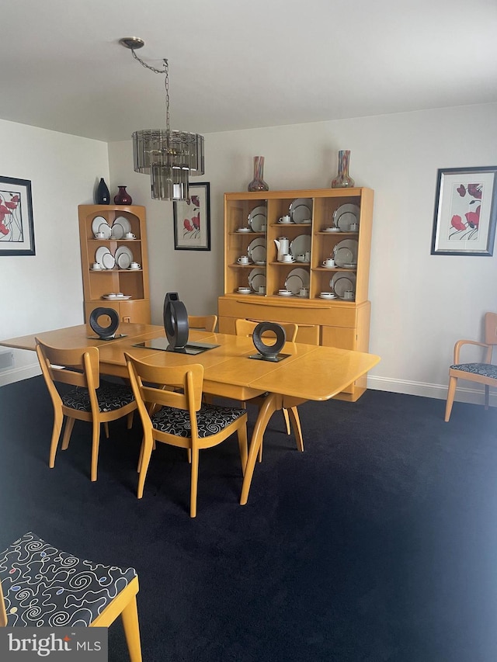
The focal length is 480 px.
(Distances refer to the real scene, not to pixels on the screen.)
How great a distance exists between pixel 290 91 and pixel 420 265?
1.84 metres

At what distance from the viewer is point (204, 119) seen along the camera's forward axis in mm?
4422

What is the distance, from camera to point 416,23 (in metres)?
2.44

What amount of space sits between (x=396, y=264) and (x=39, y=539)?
12.1ft

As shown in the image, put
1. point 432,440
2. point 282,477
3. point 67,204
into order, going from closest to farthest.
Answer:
point 282,477 < point 432,440 < point 67,204

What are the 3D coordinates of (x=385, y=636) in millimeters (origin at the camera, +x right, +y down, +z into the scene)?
(512, 1139, 1796)

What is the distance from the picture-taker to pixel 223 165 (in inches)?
198

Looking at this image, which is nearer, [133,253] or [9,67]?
[9,67]

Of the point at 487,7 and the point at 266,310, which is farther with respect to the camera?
the point at 266,310

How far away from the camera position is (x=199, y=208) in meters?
5.25

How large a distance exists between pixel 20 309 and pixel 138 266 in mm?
1384

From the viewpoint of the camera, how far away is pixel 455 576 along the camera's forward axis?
6.93 ft

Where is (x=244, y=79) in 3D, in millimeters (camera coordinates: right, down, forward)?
(-29, -1722, 3293)

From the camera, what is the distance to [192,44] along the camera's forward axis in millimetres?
2705

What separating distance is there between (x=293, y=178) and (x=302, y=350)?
2301mm

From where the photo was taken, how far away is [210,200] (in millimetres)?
5184

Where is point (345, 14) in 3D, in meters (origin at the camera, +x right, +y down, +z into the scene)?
(0.48, -1.54, 2.35)

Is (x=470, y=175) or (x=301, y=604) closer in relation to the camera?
(x=301, y=604)

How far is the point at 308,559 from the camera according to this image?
7.24 feet

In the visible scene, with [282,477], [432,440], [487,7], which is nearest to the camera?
[487,7]

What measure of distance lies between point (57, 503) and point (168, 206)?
3.67 metres

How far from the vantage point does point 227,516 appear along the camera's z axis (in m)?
2.53

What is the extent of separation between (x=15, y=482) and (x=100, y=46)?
2.58m
